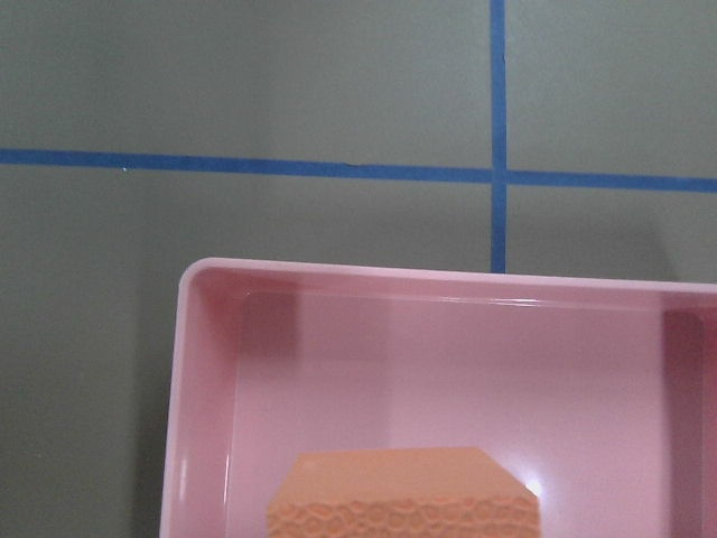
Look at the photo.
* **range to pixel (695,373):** 14 inches
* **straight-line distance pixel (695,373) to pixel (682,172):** 5 inches
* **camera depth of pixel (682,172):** 14 inches
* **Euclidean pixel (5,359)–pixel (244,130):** 8 inches
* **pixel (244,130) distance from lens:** 14 inches
